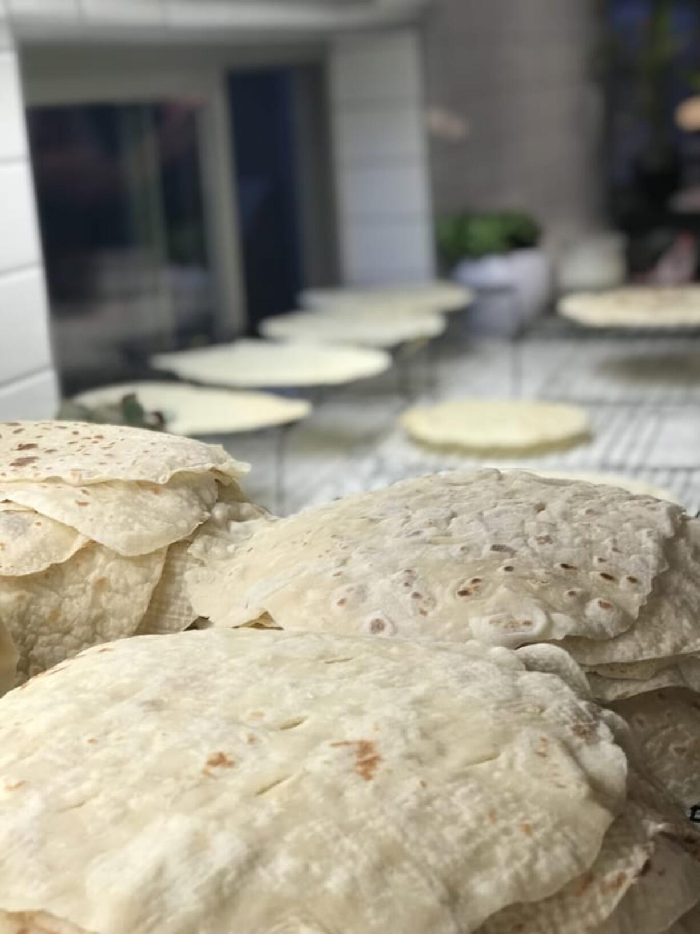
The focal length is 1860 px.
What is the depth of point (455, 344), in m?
2.701
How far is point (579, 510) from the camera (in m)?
1.263
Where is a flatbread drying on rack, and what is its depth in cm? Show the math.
Location: (273, 364)
Opposite edges: (150, 363), (389, 364)
Span in the image = √((389 − 150)² + (364 − 363)²) = 239 px
Physical span ≈ 27.8 cm
Depth = focal length × physical span ÷ span in the image = 1860 × 27.8 ÷ 239 = 216.4 cm
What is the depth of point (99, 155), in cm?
215.5
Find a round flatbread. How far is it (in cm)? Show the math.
Location: (445, 560)
Opposite edges: (188, 578), (666, 548)
Span in the image = √((666 − 188)² + (578 − 548)²) = 479 px
Physical span ≈ 31.9 cm
Depth = focal length × physical span ÷ span in the image = 1860 × 31.9 ÷ 479 = 123.9 cm
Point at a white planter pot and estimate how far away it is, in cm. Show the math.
Location: (510, 287)
Opposite edges: (470, 315), (550, 267)
Span in the image = √((550 − 470)² + (315 − 267)²) = 93 px
Physical span ≈ 14.2 cm
Depth = focal length × physical span ÷ span in the image = 1860 × 14.2 ÷ 93 = 284.0 cm
